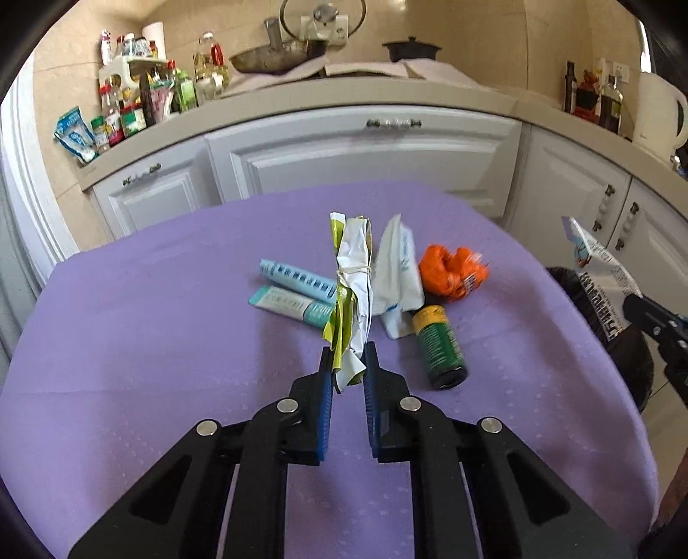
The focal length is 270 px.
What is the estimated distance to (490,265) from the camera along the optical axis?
22.1 cm

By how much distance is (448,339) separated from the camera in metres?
0.148

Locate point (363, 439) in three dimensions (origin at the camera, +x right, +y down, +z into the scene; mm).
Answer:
(9, 81, 126)

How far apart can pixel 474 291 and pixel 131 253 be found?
1.429 ft

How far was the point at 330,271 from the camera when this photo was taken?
0.754 ft

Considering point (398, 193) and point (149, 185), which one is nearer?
point (398, 193)

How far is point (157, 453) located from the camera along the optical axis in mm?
112

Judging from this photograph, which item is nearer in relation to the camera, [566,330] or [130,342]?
[566,330]

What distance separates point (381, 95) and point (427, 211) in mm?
355

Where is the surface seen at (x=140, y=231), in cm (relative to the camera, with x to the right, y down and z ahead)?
(-34.0, -9.5, 32.8)

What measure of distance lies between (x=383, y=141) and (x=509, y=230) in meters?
0.513

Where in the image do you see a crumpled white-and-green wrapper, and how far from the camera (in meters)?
(353, 274), 0.126 meters

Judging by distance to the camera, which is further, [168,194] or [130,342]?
[168,194]

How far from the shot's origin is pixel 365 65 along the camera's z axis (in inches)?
18.42

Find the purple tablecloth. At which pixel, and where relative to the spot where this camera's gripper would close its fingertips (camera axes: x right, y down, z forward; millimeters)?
(129,344), offset (-200, 16, 46)

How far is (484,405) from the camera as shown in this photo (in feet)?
0.430

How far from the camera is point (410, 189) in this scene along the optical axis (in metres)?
0.355

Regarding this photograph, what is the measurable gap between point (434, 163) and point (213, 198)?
0.531 meters

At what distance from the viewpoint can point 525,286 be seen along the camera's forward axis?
197 millimetres
